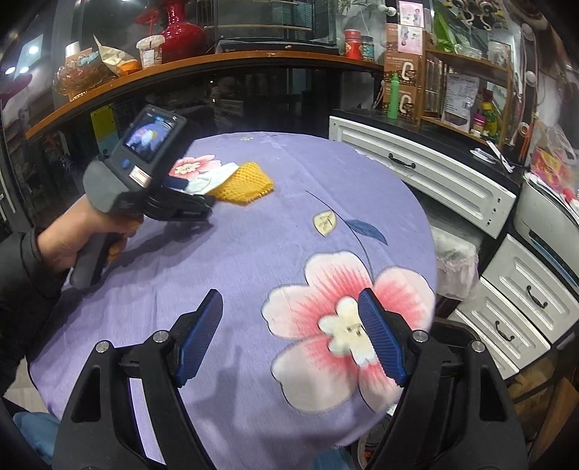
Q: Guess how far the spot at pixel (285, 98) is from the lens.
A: 56.9 in
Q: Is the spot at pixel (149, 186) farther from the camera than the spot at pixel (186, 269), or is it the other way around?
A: the spot at pixel (186, 269)
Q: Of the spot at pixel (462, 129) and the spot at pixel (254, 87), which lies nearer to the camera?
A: the spot at pixel (462, 129)
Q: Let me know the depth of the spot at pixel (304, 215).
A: 11.2 in
